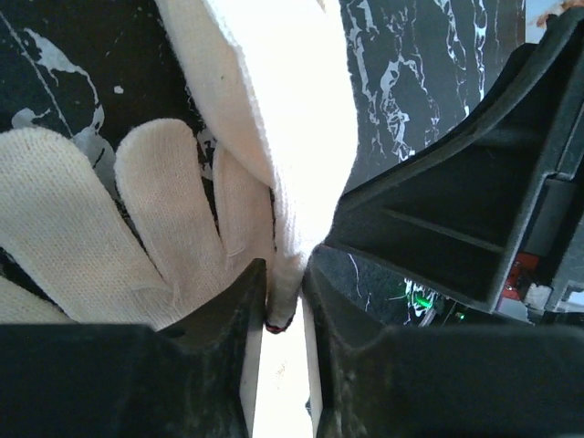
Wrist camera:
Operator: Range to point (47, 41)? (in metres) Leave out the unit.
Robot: 0.10
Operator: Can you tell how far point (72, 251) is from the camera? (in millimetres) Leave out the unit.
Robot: 108
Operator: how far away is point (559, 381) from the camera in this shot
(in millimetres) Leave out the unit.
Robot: 31
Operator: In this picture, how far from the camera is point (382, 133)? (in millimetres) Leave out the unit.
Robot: 220
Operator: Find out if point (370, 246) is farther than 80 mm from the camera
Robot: Yep.
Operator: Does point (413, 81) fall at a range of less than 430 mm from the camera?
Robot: Yep.
